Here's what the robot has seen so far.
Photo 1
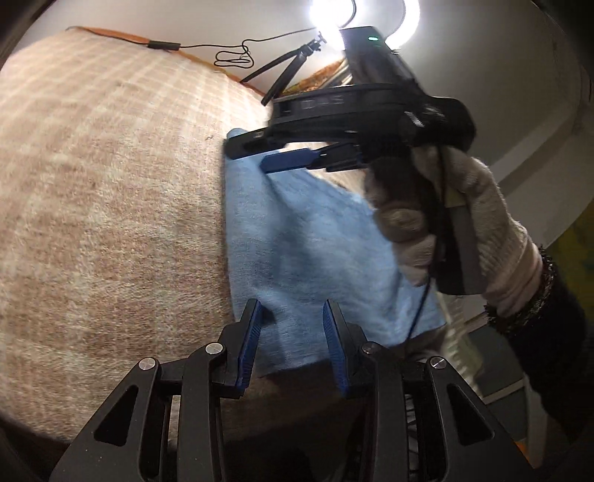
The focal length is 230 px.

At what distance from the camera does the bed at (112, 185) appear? 0.098 m.
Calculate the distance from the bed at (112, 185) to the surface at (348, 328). 0.147 m.
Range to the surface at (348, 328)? 0.093 m.
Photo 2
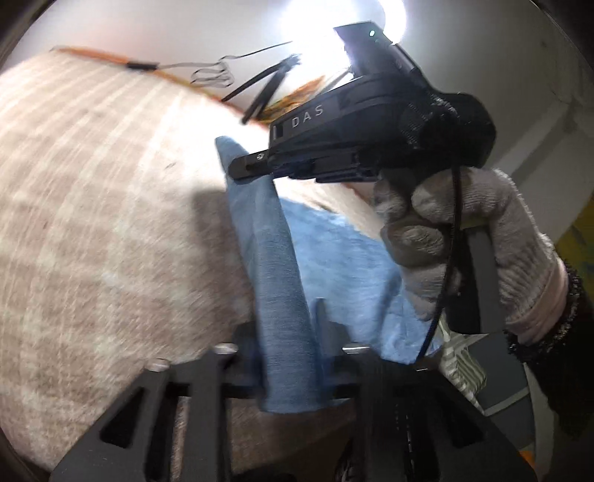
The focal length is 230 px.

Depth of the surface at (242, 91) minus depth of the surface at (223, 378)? 0.358 m.
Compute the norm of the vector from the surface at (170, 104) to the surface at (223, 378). 0.401 m.
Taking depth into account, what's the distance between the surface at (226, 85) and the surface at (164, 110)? 0.210 m.
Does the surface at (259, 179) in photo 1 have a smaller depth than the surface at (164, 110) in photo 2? Yes.
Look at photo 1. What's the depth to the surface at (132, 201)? 0.106 m.
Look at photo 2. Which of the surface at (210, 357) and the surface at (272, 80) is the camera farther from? The surface at (272, 80).
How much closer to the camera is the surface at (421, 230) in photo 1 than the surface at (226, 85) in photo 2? 0.307 m.
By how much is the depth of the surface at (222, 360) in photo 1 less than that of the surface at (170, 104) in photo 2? 0.217 m.
